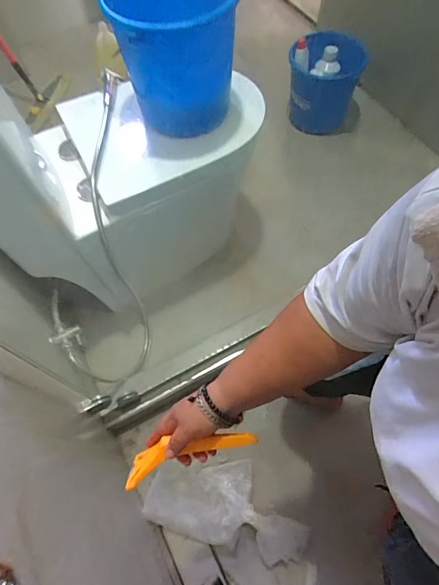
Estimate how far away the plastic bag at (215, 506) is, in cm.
91.4
